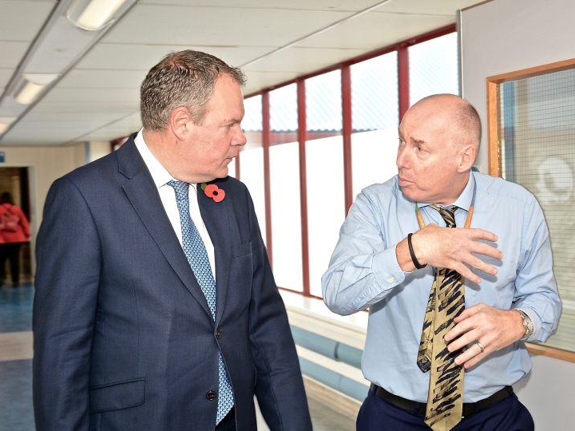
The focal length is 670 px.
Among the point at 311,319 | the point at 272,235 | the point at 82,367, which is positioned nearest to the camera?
the point at 82,367

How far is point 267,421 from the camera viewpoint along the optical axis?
2034 millimetres

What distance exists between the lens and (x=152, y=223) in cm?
172

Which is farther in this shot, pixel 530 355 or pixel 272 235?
pixel 272 235

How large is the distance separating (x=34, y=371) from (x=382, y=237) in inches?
41.6

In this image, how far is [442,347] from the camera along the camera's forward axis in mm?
1907

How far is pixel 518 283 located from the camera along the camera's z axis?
205cm

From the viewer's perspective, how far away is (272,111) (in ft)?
26.0

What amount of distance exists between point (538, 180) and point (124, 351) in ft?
5.65

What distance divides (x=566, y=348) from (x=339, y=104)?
4279mm

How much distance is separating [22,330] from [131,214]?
7581 mm

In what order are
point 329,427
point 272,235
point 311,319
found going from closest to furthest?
1. point 329,427
2. point 311,319
3. point 272,235

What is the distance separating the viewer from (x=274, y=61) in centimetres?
610

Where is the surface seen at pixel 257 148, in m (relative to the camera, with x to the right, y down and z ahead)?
(-0.38, -0.84, 8.50)

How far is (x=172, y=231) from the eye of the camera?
68.5 inches

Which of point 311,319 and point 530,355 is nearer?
point 530,355

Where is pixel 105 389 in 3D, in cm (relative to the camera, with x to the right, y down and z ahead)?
(-45, 43, 168)

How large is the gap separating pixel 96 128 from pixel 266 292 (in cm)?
1017

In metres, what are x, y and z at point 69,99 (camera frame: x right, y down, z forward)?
(-2.52, -1.35, 7.84)

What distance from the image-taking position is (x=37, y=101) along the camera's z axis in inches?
312

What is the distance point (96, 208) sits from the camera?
65.2 inches

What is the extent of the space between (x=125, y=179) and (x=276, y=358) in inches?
27.3

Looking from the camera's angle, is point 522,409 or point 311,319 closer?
point 522,409
